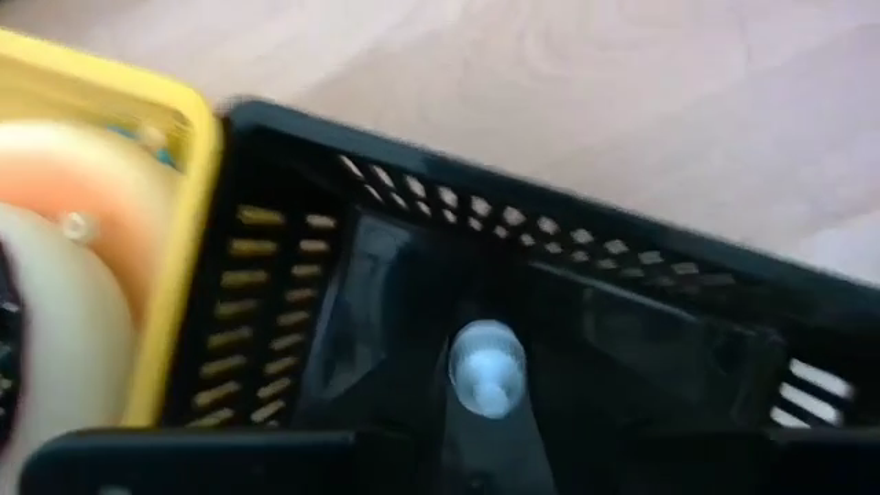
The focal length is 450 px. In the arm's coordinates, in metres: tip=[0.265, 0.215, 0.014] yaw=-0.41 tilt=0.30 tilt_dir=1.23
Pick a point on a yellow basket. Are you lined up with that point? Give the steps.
Yellow basket: at (62, 83)
Spot straight below the gripper: (485, 330)
Gap right in the image ≈ -0.088 m
Gap up in the image ≈ 0.054 m
Image right, in the arm's axes = (cos(yaw), sin(yaw)) = (cos(-0.41), sin(-0.41)) = (0.917, -0.399)
Image up, in the arm's axes = (-sin(yaw), cos(yaw)) = (0.399, 0.917)
Move = gap right × image right + gap up × image up = -0.088 × (0.917, -0.399) + 0.054 × (0.399, 0.917) = (-0.059, 0.085) m
New position = tip + move = (0.265, 0.215) + (-0.059, 0.085) = (0.206, 0.300) m
Distance to move = √((-0.059)² + 0.085²) = 0.103 m
Lined up (within 0.02 m)? 0.103 ≥ 0.02, so no
